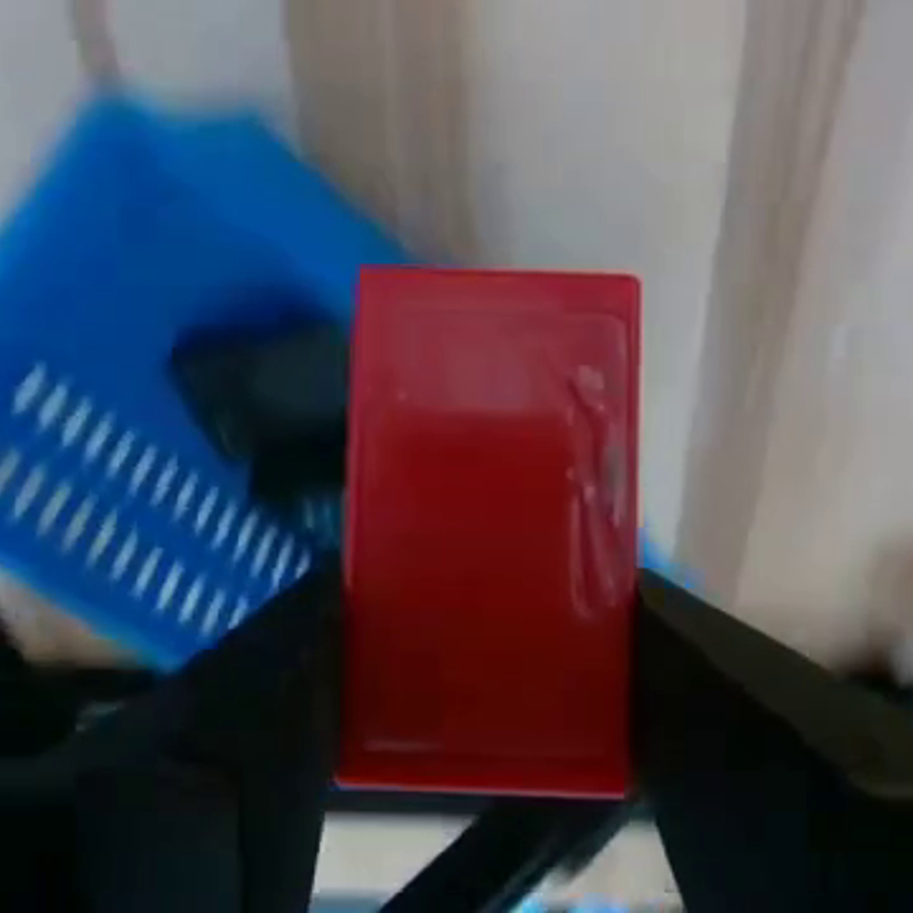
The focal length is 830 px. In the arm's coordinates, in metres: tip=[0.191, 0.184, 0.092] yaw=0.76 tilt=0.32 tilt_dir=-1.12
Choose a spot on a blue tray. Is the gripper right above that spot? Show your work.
Blue tray: at (82, 495)
Going straight down, the gripper lands at: (481, 599)
Offset right in the image ~ -0.101 m
Offset up in the image ~ -0.056 m (measured parallel to the ground, though from here the point appears above the landing spot)
Image right, in the arm's axes = (cos(yaw), sin(yaw)) = (cos(0.76), sin(0.76)) = (0.725, 0.689)
Image up, in the arm's axes = (-sin(yaw), cos(yaw)) = (-0.689, 0.725)
Move = offset right * image right + offset up * image up = -0.101 * (0.725, 0.689) + (-0.056) * (-0.689, 0.725) = (-0.035, -0.110) m
Goal = tip + move = (0.191, 0.184) + (-0.035, -0.110) = (0.156, 0.074) m
Length of the move = sqrt((-0.035)**2 + (-0.110)**2) = 0.115 m
Lined up (within 0.02 m)? 0.115 >= 0.02, so no
